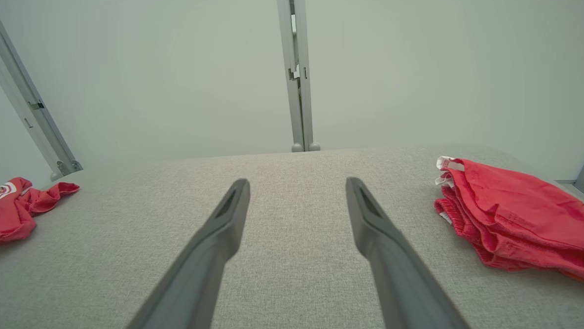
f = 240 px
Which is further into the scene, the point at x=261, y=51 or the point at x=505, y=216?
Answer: point at x=261, y=51
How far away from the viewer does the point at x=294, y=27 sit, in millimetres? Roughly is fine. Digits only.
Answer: 735
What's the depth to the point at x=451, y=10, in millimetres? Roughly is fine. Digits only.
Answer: 672
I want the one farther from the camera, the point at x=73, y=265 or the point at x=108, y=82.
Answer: point at x=108, y=82
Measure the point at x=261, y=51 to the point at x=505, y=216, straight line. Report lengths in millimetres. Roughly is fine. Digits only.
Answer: 744
